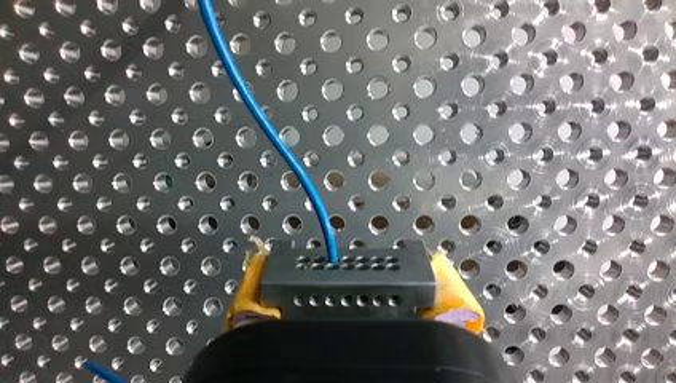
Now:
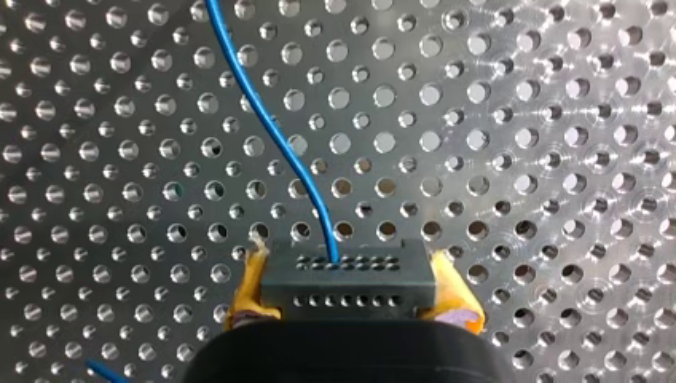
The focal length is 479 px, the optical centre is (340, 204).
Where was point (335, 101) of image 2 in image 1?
[329, 92]
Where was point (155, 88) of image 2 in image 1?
[146, 77]
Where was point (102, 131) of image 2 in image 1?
[92, 120]
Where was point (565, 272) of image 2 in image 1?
[556, 267]
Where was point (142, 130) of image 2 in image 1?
[133, 119]
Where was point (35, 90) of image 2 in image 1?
[24, 77]
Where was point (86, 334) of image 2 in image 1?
[74, 326]
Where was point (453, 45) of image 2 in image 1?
[448, 37]
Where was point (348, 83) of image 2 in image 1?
[342, 75]
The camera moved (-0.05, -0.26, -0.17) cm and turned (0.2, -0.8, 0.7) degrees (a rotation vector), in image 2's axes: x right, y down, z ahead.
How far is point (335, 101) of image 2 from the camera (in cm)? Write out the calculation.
In image 1: (329, 92)
Lens distortion: small
Without the rotation = (329, 92) rotated by (-0.2, 0.8, -0.7) degrees = (334, 94)
Disparity in y = 94 − 101 = -7 px, too small to triangulate
Estimated depth ≈ 21.5 cm
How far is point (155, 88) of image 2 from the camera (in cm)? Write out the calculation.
In image 1: (146, 77)
Lens distortion: small
Without the rotation = (146, 77) rotated by (-0.2, 0.8, -0.7) degrees = (152, 82)
Disparity in y = 82 − 88 = -6 px, too small to triangulate
Estimated depth ≈ 22.2 cm
